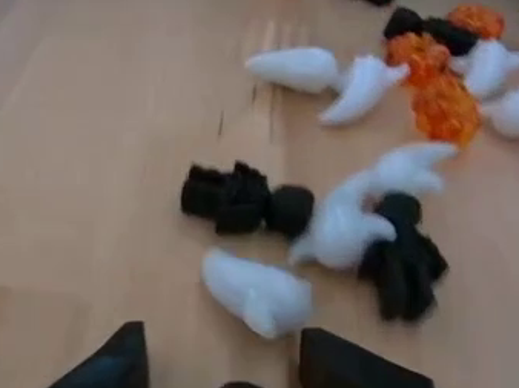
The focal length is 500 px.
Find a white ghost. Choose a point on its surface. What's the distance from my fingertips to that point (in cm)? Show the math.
Where the fingertips would meet: at (236, 355), depth: about 11.0 cm
White ghost: at (267, 296), depth: about 11.0 cm
Ahead = object depth - fingertip depth = 11.0 - 11.0 = 0.0 cm
Right of the fingertips: about 0.7 cm
Down from the fingertips: about -1.3 cm
Straight-line distance = sqrt(ahead^2 + right^2 + down^2) = sqrt(0.0^2 + 0.7^2 + (-1.3)^2) = 1.5 cm
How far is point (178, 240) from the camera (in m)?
0.129
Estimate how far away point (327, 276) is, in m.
0.124
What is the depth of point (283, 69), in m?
0.169
